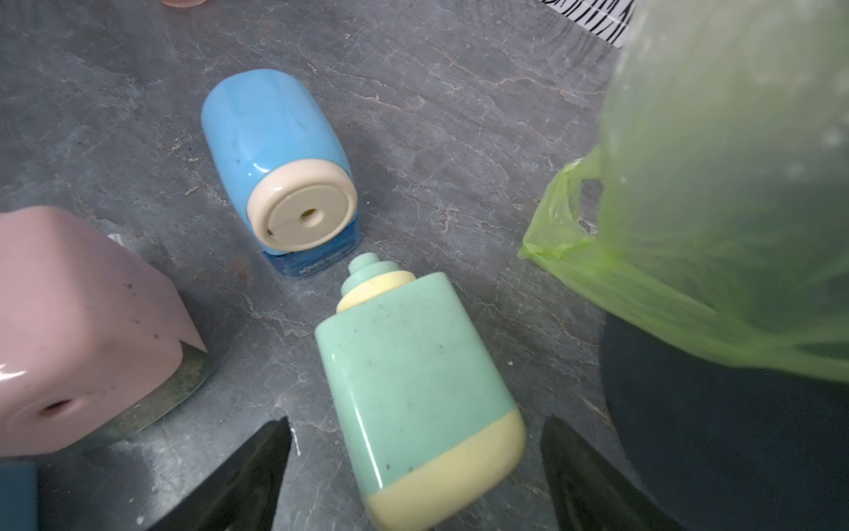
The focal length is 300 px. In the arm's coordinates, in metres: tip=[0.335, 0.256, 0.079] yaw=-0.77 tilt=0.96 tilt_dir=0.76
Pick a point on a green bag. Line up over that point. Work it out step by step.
Green bag: at (714, 259)
Going straight down, the gripper lands at: (417, 433)
Gap right in the picture ≈ 0.063 m
Gap up in the picture ≈ 0.032 m
Picture right, in the arm's axes = (cos(yaw), sin(yaw)) = (cos(-0.77), sin(-0.77)) = (0.718, -0.696)
Picture up, in the arm's axes = (-sin(yaw), cos(yaw)) = (0.696, 0.718)
Move = gap right × picture right + gap up × picture up = 0.063 × (0.718, -0.696) + 0.032 × (0.696, 0.718) = (0.068, -0.021) m
Target = tip + move = (0.335, 0.256) + (0.068, -0.021) = (0.403, 0.235) m
Distance to move = √(0.068² + (-0.021)²) = 0.071 m
Lined up to begin with (within 0.02 m)? 0.071 ≥ 0.02, so no
